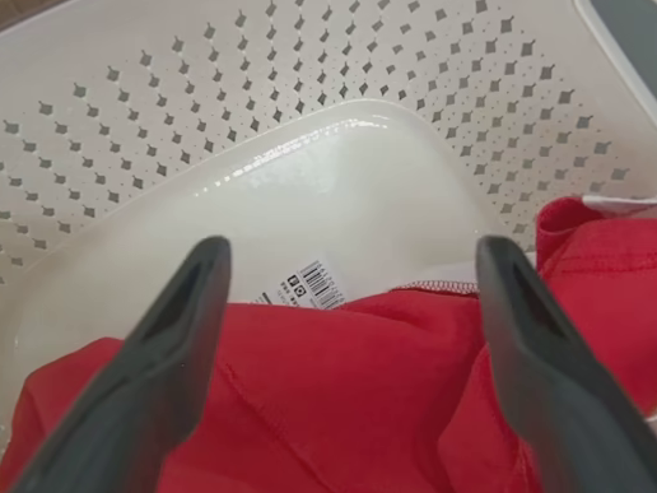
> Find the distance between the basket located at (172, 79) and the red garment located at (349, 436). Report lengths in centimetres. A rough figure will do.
Around 15 centimetres.
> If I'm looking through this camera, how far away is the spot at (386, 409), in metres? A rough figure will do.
Around 0.24 metres.
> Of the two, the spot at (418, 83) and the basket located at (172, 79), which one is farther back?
The spot at (418, 83).
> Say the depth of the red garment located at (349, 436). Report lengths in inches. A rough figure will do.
Around 9 inches.
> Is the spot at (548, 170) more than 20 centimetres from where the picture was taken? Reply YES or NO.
YES.
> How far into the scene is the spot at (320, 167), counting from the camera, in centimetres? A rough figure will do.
Around 33 centimetres.
